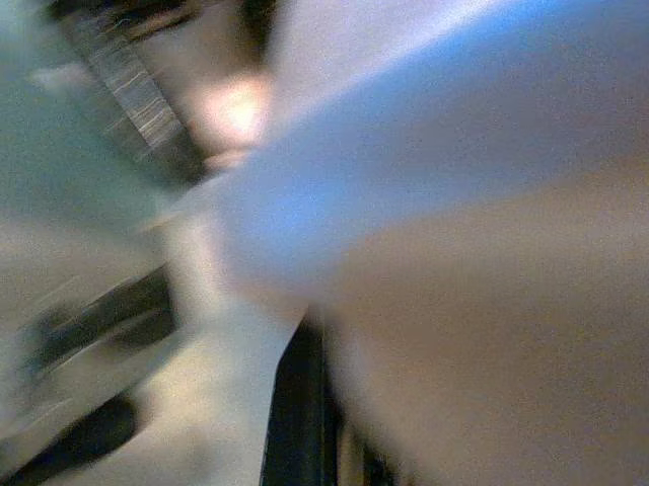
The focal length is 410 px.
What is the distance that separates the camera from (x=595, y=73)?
5.3 cm

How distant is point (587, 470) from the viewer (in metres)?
0.05

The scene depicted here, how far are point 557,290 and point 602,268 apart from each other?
0.04 m

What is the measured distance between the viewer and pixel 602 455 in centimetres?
4.6

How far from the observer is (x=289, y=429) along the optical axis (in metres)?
0.06

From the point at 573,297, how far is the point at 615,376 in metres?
0.04

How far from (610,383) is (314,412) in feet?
0.13

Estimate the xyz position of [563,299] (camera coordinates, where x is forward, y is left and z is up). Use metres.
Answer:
(0.091, -0.053, -0.013)

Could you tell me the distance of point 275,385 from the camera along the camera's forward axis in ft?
0.23

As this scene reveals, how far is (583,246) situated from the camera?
0.288ft

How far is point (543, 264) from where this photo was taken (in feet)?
0.32

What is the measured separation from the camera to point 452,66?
0.06 metres

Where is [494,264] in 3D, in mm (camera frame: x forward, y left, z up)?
(104, -43, -7)

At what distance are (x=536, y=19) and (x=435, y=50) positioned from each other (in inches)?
0.58

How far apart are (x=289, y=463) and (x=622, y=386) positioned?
0.04 metres

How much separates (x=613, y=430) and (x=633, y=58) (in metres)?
0.04

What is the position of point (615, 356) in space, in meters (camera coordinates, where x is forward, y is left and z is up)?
(0.050, -0.036, -0.014)

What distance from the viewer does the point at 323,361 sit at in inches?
2.84
